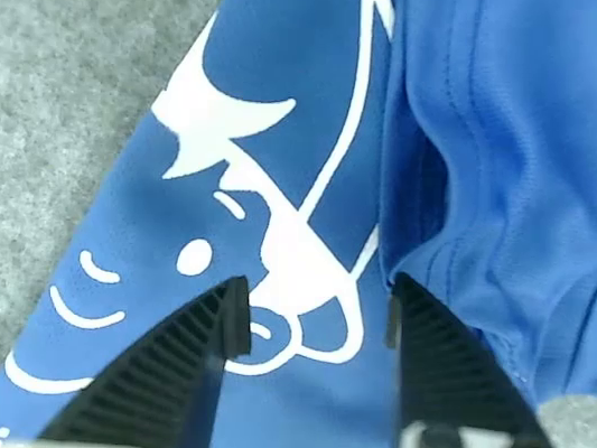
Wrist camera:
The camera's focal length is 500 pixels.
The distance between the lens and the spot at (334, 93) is 118 mm.
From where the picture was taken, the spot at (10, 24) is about 121 mm away.
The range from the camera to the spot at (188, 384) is 92 mm.
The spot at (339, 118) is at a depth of 122 mm.
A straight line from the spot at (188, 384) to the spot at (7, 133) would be 88 mm long.
